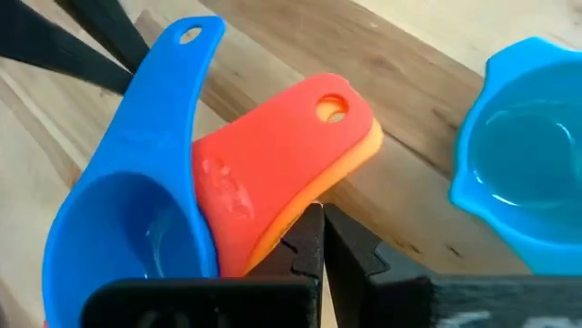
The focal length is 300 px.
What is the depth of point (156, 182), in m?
0.10
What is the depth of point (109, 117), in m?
0.19
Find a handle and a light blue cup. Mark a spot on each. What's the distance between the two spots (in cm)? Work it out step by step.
Handle: at (534, 54), depth ≈ 9.0 cm
Light blue cup: at (516, 187), depth ≈ 11.0 cm
Offset in the image plane ≈ 4.3 cm
Depth offset = 11.0 - 9.0 = 2.0 cm
Total distance = √(offset in the image plane² + depth offset²) = √(4.3² + 2.0²) = 4.7 cm
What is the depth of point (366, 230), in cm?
8.0
